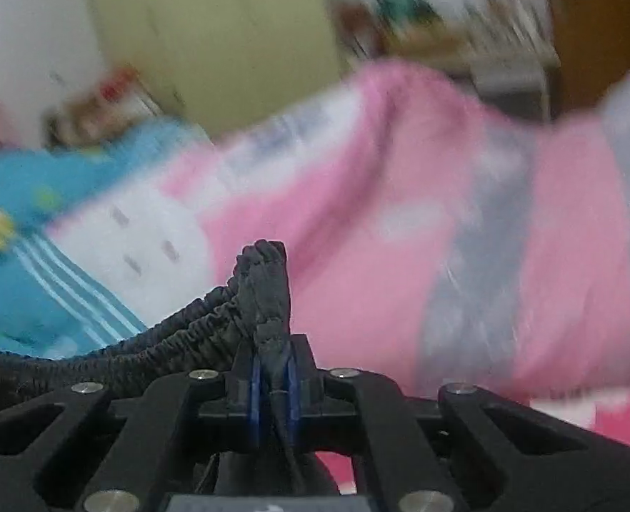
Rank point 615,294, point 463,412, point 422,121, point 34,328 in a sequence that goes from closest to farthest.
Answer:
point 463,412
point 615,294
point 34,328
point 422,121

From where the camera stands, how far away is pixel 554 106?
1.804 metres

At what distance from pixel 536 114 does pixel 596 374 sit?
144.3 centimetres

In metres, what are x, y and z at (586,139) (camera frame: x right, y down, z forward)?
(0.503, -0.206, 0.874)

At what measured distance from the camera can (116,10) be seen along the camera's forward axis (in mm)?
2087

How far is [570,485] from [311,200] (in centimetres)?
72.5

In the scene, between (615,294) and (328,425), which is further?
(615,294)

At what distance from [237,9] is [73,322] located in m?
1.646

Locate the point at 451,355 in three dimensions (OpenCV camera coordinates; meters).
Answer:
(0.159, 0.116, 0.601)

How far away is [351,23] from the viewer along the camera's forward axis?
2006 millimetres

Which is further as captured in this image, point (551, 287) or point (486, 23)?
point (486, 23)

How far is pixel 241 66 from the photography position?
2.098 metres

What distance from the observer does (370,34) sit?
78.12 inches

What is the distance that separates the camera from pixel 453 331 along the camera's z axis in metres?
0.610

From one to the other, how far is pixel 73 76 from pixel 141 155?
4.139 ft

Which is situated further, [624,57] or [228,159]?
[624,57]

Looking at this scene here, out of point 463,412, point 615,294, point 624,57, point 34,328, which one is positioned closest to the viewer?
point 463,412

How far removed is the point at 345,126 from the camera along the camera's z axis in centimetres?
85.5

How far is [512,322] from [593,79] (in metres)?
1.569

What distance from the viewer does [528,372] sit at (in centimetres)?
58.4

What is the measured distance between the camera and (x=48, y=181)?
1000 mm

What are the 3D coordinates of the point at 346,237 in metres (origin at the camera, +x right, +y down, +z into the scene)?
(0.046, -0.026, 0.772)

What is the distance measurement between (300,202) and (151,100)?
164.7 centimetres
